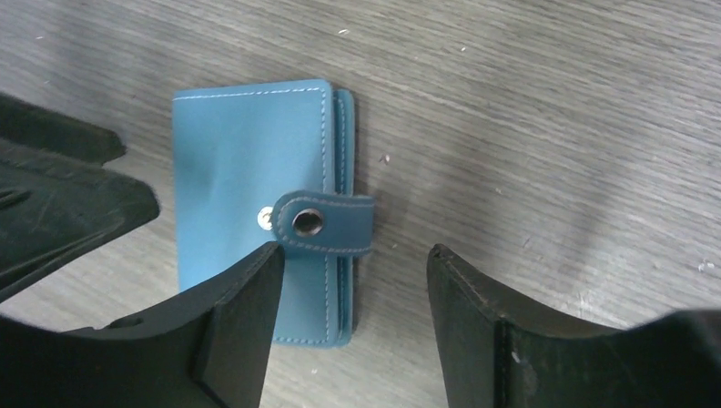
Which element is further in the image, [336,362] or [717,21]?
[336,362]

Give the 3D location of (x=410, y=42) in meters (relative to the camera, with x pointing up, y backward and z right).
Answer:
(0.062, -0.152, 0.019)

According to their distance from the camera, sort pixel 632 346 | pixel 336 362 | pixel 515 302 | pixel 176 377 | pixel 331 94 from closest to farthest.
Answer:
pixel 632 346
pixel 176 377
pixel 515 302
pixel 331 94
pixel 336 362

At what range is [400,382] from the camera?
16.6 cm

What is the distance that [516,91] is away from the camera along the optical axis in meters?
0.144

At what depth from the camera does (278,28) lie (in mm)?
165

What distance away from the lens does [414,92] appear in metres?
0.153

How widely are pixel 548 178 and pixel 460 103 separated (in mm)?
43

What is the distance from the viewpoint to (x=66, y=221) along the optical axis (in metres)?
0.116

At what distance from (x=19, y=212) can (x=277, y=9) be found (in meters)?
0.117

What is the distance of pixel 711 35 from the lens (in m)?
0.127

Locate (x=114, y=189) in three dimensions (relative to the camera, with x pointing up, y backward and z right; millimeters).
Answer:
(4, -122, -77)

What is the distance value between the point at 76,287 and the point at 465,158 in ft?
0.682

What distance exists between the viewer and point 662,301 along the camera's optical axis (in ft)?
0.452

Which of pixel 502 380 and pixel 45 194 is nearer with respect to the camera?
pixel 502 380

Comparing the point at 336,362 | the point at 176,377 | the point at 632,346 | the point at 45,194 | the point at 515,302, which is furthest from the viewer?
the point at 336,362

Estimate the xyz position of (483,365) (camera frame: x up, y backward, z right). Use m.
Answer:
(-0.033, -0.080, 0.025)

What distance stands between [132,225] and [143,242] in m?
0.072

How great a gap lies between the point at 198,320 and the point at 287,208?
5.1 centimetres

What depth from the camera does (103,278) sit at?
0.660ft

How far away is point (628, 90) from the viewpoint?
13.5 centimetres

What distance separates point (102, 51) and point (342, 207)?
153 millimetres

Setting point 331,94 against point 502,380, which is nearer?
point 502,380
